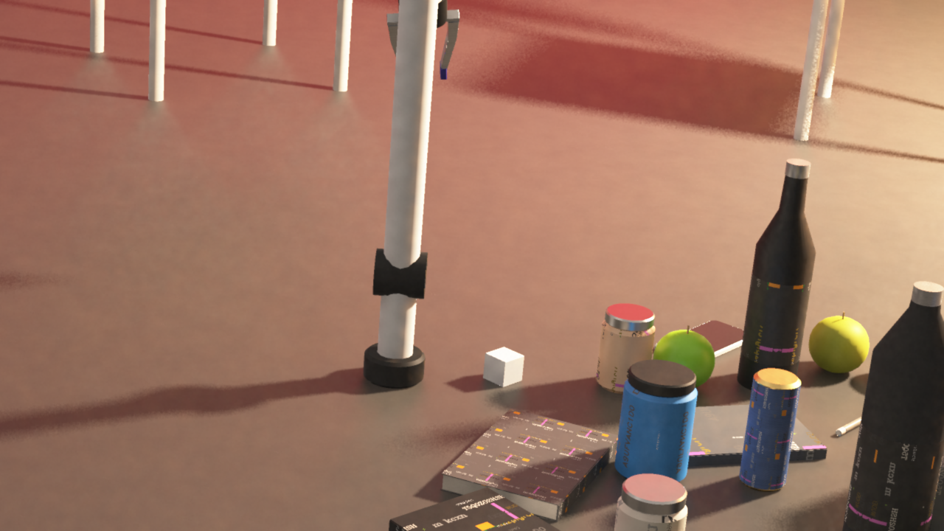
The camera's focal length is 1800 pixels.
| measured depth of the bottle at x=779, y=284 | 2.27 m. |
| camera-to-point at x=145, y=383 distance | 2.20 m. |
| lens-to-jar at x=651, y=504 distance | 1.69 m. |
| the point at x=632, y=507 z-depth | 1.70 m. |
